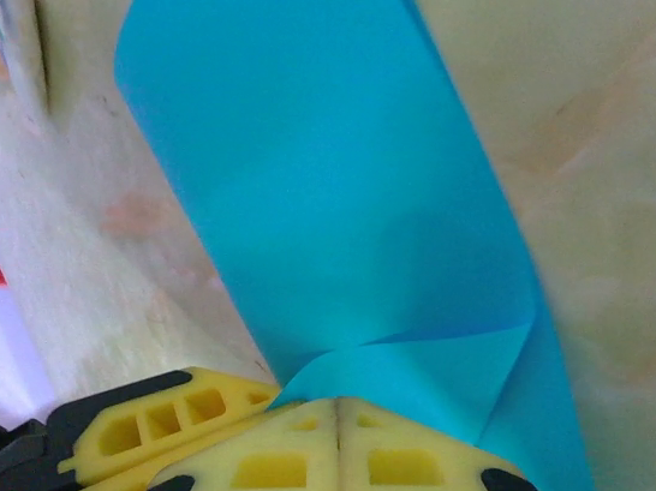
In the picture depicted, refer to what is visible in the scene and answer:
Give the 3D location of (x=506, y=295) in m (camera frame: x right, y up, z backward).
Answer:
(0.032, -0.009, -0.084)

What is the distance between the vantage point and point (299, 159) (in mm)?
110

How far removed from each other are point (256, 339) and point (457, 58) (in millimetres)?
110

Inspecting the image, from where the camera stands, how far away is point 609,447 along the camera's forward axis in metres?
0.080

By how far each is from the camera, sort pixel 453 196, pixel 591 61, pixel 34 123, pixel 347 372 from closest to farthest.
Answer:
pixel 591 61, pixel 453 196, pixel 347 372, pixel 34 123

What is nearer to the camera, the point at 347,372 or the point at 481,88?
the point at 481,88

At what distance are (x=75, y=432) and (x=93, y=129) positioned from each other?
0.429 ft

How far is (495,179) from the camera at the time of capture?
79 millimetres

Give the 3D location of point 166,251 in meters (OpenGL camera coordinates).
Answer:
(-0.065, -0.002, -0.188)

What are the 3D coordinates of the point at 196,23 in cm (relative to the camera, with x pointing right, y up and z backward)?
(-3.3, 5.6, -11.7)

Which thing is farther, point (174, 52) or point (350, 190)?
point (174, 52)

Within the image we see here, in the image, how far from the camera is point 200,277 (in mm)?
174

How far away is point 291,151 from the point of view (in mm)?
111

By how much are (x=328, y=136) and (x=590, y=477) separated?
0.082m

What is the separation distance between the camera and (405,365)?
4.21 inches

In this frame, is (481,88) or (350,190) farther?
(350,190)

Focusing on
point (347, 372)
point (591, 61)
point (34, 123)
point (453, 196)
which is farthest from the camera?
point (34, 123)

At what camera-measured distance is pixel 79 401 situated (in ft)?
0.439

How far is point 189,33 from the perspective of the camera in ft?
0.395

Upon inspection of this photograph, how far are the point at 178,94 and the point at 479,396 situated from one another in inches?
4.44

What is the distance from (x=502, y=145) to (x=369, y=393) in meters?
0.070

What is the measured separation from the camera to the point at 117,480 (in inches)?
4.49
